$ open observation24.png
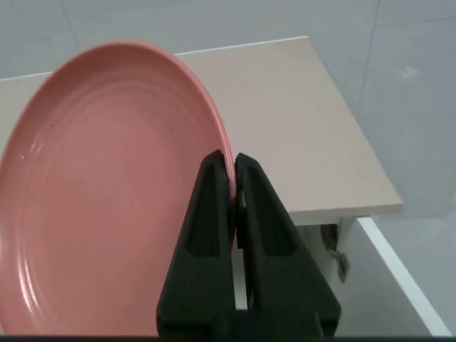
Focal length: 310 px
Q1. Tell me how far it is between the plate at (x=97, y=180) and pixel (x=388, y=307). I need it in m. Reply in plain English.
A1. The direct distance between the plate at (x=97, y=180) and pixel (x=388, y=307) works out to 0.371 m.

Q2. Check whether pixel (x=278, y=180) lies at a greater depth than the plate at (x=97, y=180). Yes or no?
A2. yes

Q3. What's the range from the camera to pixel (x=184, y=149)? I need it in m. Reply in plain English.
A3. The scene depth at pixel (x=184, y=149) is 0.147 m.

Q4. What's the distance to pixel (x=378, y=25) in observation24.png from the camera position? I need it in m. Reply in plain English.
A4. Judging by eye, pixel (x=378, y=25) in observation24.png is 0.829 m from the camera.

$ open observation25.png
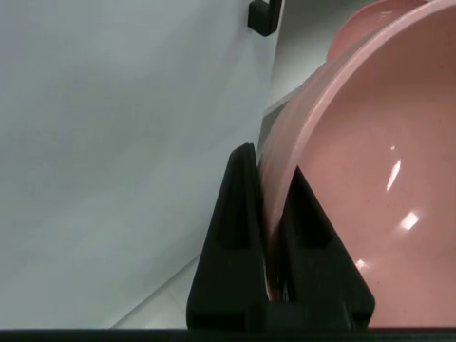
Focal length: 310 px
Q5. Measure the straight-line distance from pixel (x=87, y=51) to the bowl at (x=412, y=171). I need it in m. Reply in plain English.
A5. The distance from pixel (x=87, y=51) to the bowl at (x=412, y=171) is 0.190 m.

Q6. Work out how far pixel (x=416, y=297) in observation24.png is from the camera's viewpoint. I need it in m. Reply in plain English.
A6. Pixel (x=416, y=297) in observation24.png sits 0.334 m from the camera.

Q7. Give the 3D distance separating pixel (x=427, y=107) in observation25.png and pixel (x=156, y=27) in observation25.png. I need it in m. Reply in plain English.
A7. The Euclidean distance from pixel (x=427, y=107) in observation25.png to pixel (x=156, y=27) in observation25.png measures 0.159 m.

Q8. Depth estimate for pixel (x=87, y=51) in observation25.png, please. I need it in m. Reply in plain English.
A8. Pixel (x=87, y=51) in observation25.png lies at roughly 0.170 m from the camera.

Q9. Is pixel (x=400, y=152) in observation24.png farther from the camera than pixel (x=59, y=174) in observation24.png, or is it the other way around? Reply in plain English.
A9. Between pixel (x=400, y=152) in observation24.png and pixel (x=59, y=174) in observation24.png, the greater distance from the camera belongs to pixel (x=400, y=152) in observation24.png.

